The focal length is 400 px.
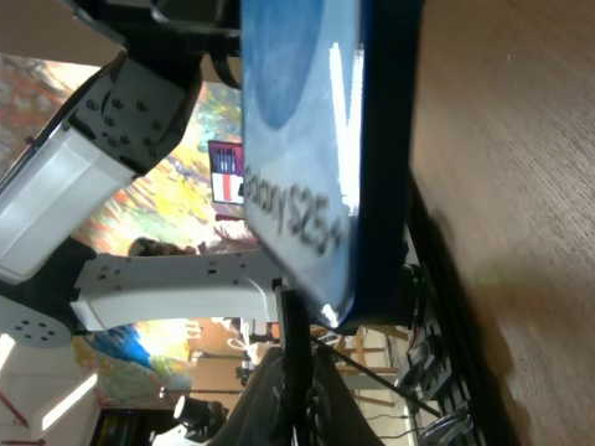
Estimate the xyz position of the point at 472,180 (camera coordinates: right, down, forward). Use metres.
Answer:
(0.165, -0.040, 0.374)

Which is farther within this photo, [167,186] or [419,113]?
[167,186]

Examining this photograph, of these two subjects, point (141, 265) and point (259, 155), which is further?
point (141, 265)

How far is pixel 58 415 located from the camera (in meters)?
3.758

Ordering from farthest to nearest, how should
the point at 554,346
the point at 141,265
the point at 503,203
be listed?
the point at 141,265, the point at 503,203, the point at 554,346

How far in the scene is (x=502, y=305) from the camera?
31.7cm

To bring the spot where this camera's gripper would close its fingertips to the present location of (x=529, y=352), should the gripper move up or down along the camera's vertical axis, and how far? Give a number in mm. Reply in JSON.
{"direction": "down", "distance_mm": 57}

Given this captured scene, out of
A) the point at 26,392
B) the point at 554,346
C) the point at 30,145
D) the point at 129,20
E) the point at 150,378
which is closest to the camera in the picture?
the point at 129,20

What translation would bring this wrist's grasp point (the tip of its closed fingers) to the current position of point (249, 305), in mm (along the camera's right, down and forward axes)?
(-46, 43, 285)

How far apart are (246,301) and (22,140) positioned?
3.164 meters

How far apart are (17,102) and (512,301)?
3.203 metres

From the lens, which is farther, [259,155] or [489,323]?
[489,323]

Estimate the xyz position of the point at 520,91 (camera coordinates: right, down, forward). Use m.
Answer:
(0.176, -0.104, 0.312)

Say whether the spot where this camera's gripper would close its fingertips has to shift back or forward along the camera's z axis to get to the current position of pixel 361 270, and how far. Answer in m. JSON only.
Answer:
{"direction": "back", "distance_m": 0.044}

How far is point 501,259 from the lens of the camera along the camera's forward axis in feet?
1.058

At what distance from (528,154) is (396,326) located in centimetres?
24.0

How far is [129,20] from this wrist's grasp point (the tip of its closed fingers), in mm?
140

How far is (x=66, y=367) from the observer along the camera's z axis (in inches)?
159.04

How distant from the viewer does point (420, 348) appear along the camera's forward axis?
0.368 m

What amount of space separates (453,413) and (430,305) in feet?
0.321

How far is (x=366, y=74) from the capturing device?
4.4 centimetres

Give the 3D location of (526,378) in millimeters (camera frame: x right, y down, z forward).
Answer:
(164, 112, 284)

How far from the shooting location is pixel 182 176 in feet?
9.516

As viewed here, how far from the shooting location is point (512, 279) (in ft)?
1.006

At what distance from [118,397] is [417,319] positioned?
496.3cm

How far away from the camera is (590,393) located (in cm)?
22.8

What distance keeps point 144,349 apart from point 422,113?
156.62 inches
